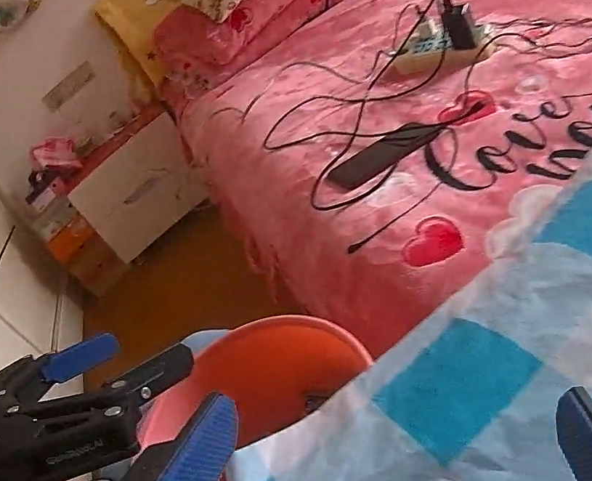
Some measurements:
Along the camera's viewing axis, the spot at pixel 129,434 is 15.8 centimetres out.
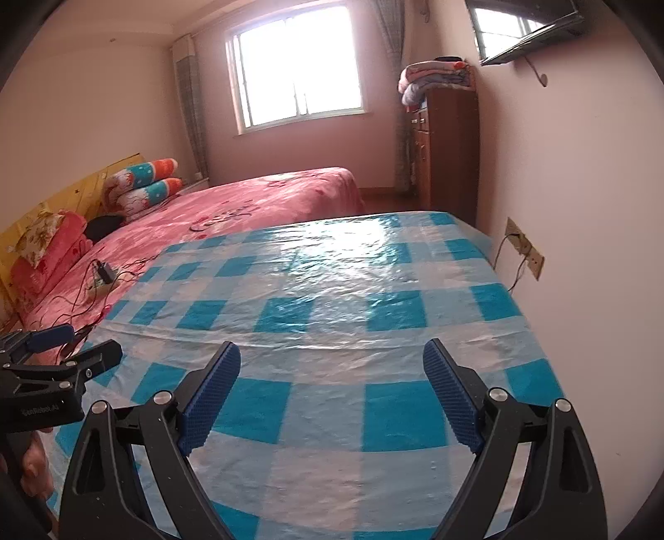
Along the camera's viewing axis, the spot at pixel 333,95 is 212.8 centimetres out.
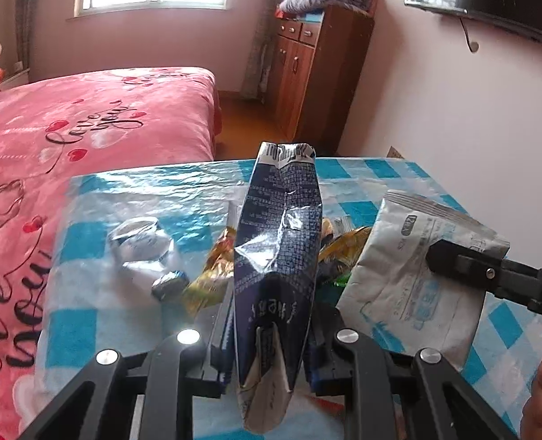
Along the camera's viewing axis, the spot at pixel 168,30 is 180.4 centimetres out.
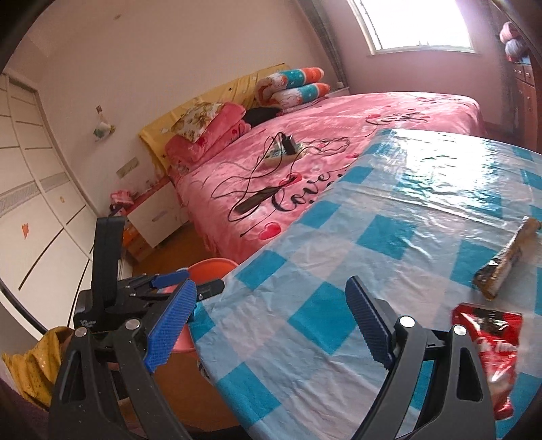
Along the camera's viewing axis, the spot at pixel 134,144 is 160.4 centimetres out.
